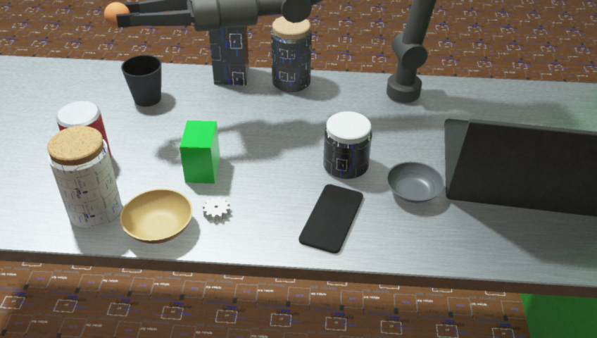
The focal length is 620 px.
Please compute the straight-line distance between the ball at (112, 13) and pixel (418, 107).
A: 438 mm
B: 619 mm
C: 309 mm
Answer: B
Depth to the jar at (291, 55), please.
A: 574 mm
B: 1243 mm
C: 2693 mm
Answer: B
Estimate the distance from the camera to pixel (67, 143).
A: 943 mm
B: 347 mm
C: 572 mm
D: 1554 mm
Answer: A
Depth reading at the laptop at (522, 165)?
A: 575 mm
B: 1634 mm
C: 2755 mm
D: 969 mm
Answer: D
Check which of pixel (128, 203) and pixel (376, 291) is farther from the camera.
A: pixel (376, 291)
B: pixel (128, 203)
Answer: A
Find the real distance, not the image one, between the laptop at (522, 165) and the jar at (291, 55).
A: 506 mm
B: 1061 mm
Answer: A
Tell me the distance from the camera to pixel (198, 317).
A: 9068 mm
B: 3063 mm
C: 1780 mm
D: 5271 mm
Answer: C
What's the distance to the ball at (112, 13) from the camera position?
A: 651 mm
B: 1032 mm
C: 411 mm
Answer: B
